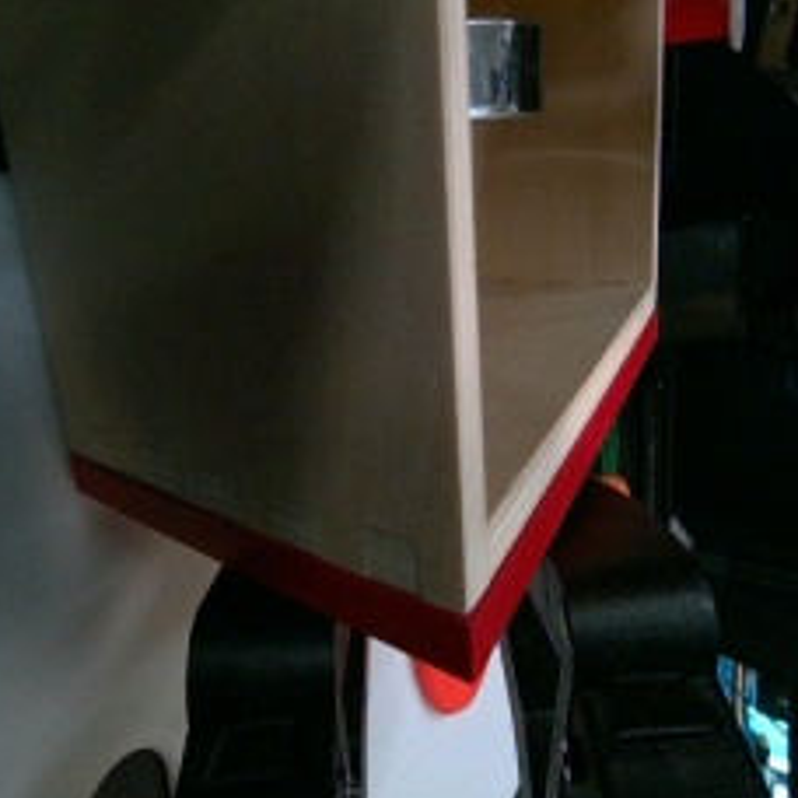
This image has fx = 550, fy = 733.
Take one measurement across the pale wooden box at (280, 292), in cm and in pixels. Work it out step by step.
Real span: about 12.0 cm
Edges: (40, 292), (652, 292)
Apparent span = 652 - 40 = 612 px
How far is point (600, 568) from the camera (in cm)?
7.6
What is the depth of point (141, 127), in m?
0.07
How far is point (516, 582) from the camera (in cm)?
7.1
